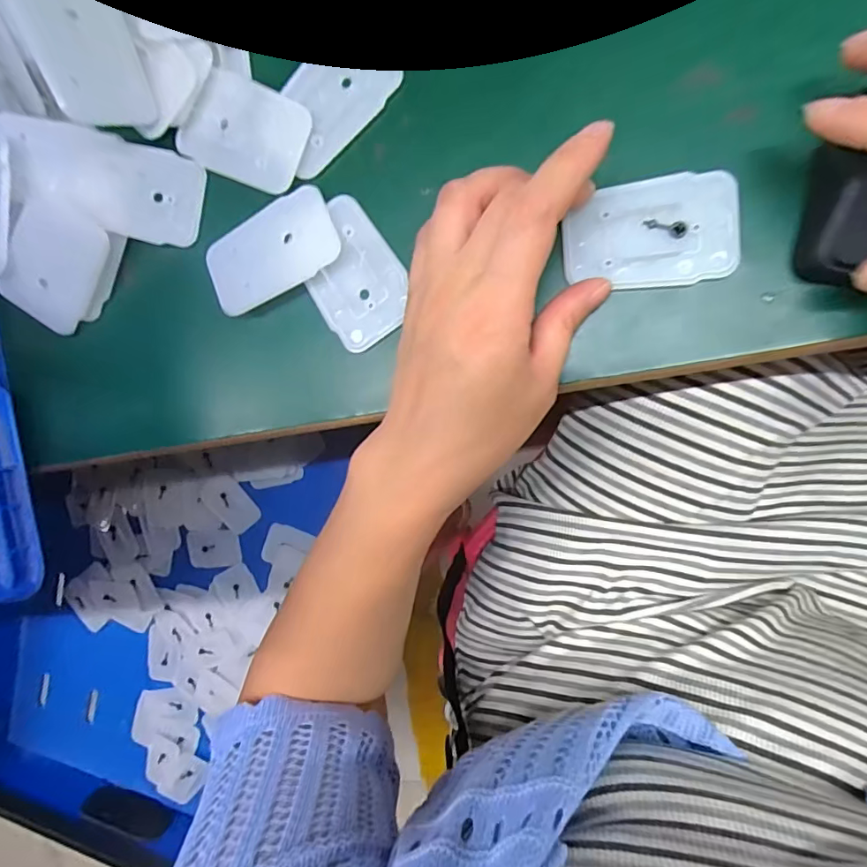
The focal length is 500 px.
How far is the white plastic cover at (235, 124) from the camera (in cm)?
24.7
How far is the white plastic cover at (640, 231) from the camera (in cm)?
21.4
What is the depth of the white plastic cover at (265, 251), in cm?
24.6
